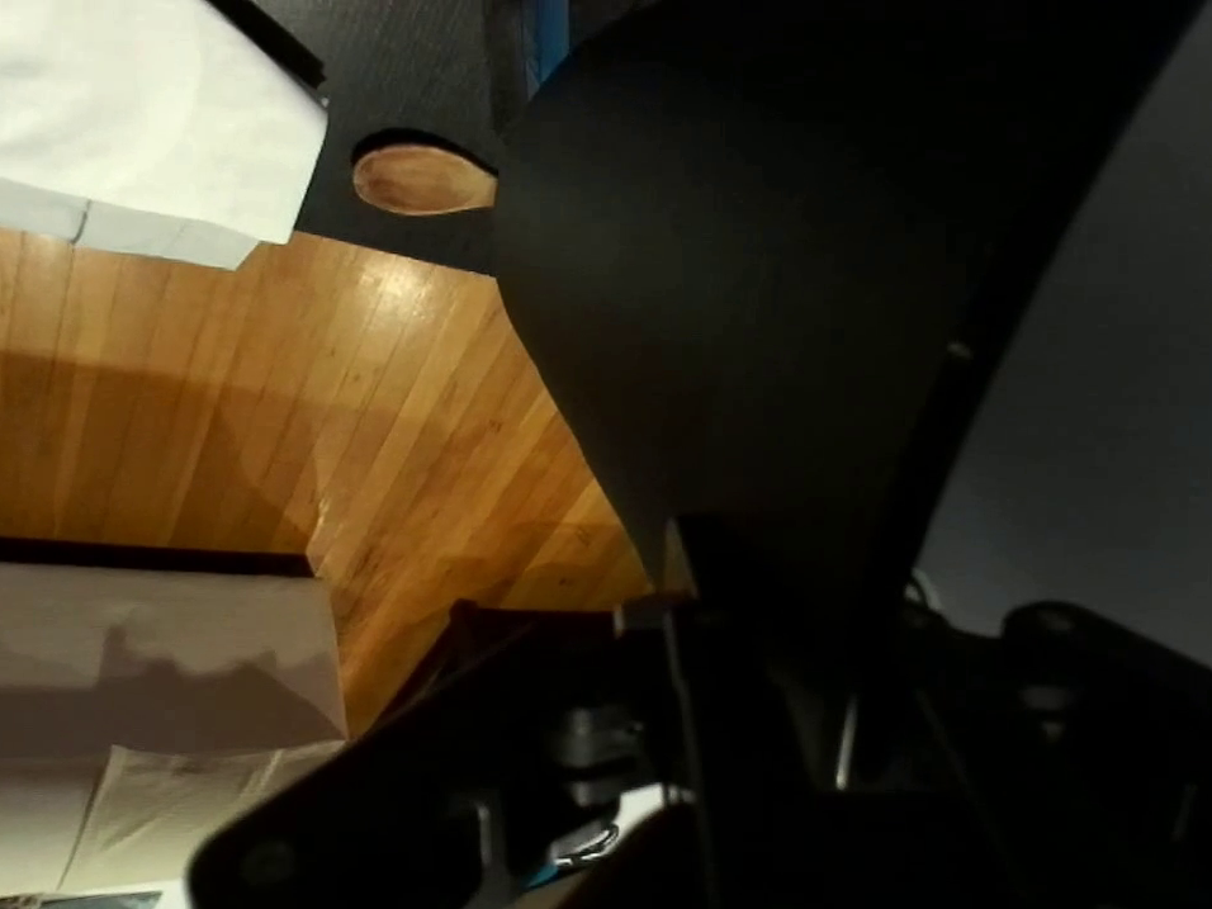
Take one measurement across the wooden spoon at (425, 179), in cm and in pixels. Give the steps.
Real size ≈ 4.2 cm
Edge pixels: (425, 145), (425, 214)
Size in pixels = 214 − 145 = 69 px
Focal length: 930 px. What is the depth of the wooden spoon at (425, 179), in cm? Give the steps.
Distance from the camera = focal length × real size ÷ size in pixels = 930 × 4.2 ÷ 69 = 56.6 cm
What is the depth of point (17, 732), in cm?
139.4
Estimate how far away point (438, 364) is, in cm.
167.3
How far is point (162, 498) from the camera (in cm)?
171.7
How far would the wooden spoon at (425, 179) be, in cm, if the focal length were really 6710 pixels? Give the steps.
Distance from the camera = focal length × real size ÷ size in pixels = 6710 × 4.2 ÷ 69 = 408.4 cm
